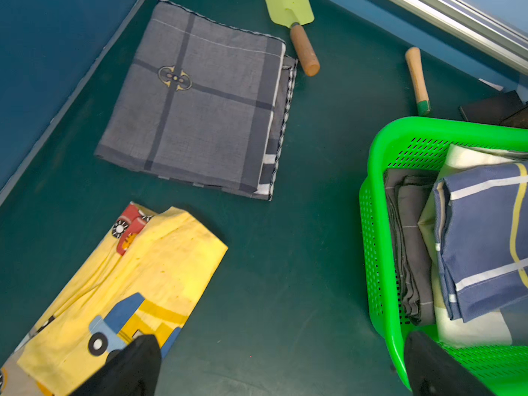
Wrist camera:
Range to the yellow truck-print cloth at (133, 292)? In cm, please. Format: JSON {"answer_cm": 25.5}
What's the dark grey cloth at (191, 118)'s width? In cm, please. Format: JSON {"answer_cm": 18.3}
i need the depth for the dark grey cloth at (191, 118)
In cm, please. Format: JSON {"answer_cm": 31.3}
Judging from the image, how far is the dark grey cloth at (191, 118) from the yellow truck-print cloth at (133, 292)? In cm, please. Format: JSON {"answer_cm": 19.0}
